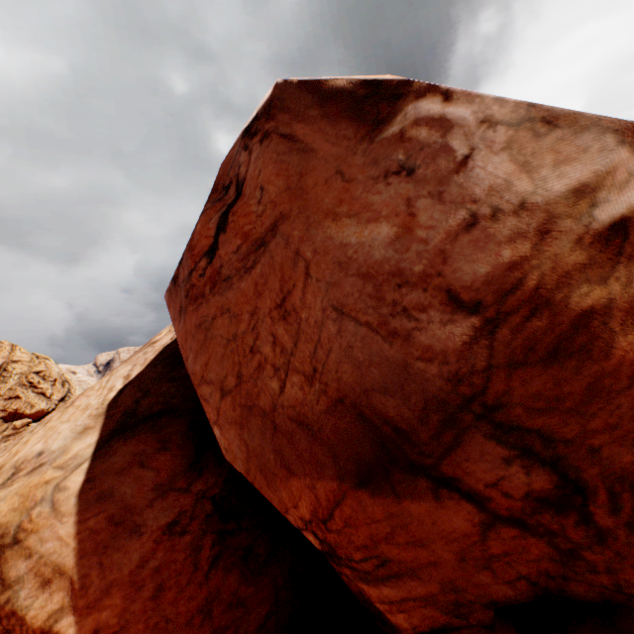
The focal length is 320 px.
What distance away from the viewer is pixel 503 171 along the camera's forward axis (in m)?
3.95

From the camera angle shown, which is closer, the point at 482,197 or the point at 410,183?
the point at 482,197

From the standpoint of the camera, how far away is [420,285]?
160 inches

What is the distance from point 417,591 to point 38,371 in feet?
214

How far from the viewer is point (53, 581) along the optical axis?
22.5 ft

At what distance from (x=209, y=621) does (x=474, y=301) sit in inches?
349

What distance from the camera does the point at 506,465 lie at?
12.2ft

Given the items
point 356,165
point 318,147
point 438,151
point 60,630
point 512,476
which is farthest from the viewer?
point 60,630

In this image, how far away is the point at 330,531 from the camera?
5195 mm

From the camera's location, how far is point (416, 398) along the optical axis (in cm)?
394

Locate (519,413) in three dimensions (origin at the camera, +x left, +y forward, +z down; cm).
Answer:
(-226, 354, 108)

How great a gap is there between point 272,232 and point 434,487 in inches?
194

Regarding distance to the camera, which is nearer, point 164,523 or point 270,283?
point 270,283

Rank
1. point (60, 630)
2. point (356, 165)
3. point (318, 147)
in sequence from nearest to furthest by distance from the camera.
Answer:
point (356, 165)
point (318, 147)
point (60, 630)

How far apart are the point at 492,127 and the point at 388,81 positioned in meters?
1.90

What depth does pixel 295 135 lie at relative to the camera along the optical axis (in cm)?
598

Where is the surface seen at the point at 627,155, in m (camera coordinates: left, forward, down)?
(-3.43, 3.50, -1.79)

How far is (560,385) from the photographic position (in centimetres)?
341

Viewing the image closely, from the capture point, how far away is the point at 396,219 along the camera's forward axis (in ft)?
14.6

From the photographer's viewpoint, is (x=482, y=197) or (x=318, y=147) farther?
(x=318, y=147)

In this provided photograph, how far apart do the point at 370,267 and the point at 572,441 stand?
310 centimetres

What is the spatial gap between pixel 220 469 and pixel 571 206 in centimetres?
943

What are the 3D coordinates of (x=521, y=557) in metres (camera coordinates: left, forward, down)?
(-2.70, 4.19, 3.17)
